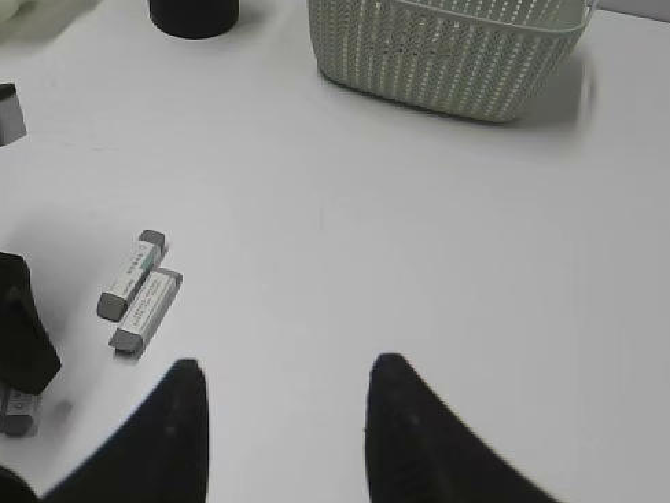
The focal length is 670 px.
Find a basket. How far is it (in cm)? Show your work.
Location: (455, 40)
Edge pixels: (313, 43), (575, 43)
Size in pixels = 575 - 313 = 262 px
Real size ~ 17.7 cm
Distance = focal length * real size / size in pixels = 670 * 17.7 / 262 = 45.3 cm
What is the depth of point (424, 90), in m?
0.48
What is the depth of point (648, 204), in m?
0.45
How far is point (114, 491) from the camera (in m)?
0.08
